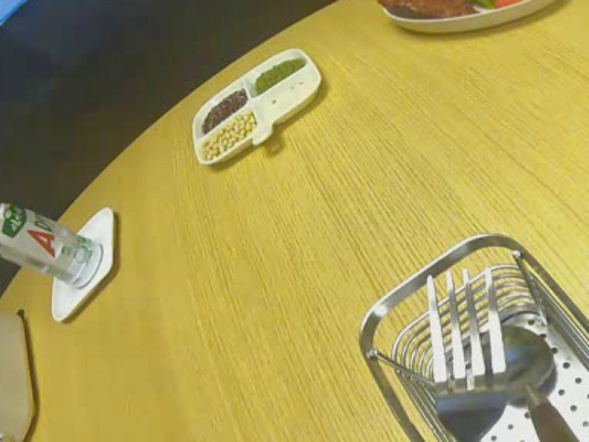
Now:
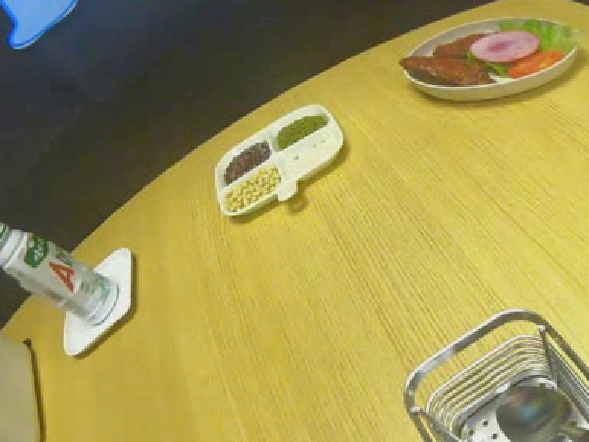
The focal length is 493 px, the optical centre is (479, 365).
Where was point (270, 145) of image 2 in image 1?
[248, 92]
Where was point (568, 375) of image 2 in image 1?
[554, 310]
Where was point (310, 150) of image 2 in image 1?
[288, 92]
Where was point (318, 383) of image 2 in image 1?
[294, 329]
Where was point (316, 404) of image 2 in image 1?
[292, 352]
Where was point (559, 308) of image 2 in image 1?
[549, 236]
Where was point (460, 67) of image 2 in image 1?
[442, 2]
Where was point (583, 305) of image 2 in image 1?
[577, 233]
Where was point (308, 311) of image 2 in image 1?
[285, 255]
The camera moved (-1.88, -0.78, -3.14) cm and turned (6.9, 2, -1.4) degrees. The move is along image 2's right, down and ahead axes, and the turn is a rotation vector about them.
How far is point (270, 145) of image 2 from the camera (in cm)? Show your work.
Match in image 1: (248, 92)
Lens distortion: too large to triangulate
Depth ≈ 45.6 cm
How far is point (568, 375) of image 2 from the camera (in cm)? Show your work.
Match in image 1: (554, 310)
Lens distortion: too large to triangulate
Depth ≈ 27.1 cm
